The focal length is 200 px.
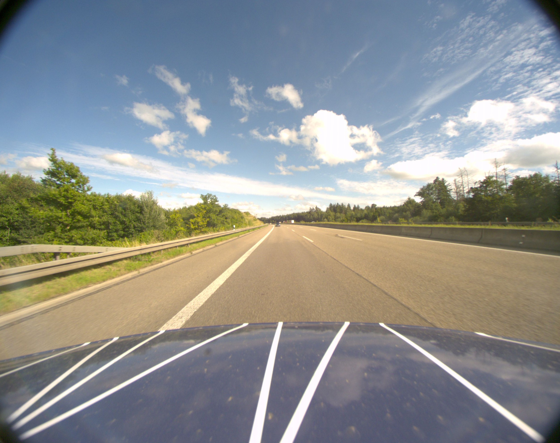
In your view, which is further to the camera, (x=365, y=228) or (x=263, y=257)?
(x=365, y=228)

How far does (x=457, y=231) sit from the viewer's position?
39.5 feet

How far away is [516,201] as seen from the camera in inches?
2172

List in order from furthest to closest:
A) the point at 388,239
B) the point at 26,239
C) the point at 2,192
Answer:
the point at 2,192
the point at 26,239
the point at 388,239

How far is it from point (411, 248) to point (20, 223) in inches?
1649

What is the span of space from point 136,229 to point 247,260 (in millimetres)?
38225

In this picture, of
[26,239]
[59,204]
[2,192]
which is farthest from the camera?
[2,192]

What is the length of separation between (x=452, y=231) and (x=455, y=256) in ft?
19.2

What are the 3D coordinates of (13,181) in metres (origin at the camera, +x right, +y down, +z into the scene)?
(-41.06, -6.43, 30.15)

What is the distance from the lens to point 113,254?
6586mm

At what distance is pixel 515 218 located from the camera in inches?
2184

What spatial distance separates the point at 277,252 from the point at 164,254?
5442 millimetres

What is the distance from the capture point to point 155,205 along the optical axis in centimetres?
4029

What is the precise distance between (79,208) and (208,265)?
28.5ft

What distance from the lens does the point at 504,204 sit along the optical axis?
58.3 meters

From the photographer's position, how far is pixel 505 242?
30.9 ft

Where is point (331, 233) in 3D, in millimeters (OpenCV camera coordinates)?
(5878, 1151, 22897)

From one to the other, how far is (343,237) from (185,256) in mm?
12584

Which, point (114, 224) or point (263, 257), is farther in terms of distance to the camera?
point (114, 224)

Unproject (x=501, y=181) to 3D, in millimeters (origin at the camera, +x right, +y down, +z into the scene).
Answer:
(71623, -13643, 63817)

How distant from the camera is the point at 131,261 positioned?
24.1 ft

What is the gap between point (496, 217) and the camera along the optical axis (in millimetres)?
63872

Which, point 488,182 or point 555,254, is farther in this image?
point 488,182
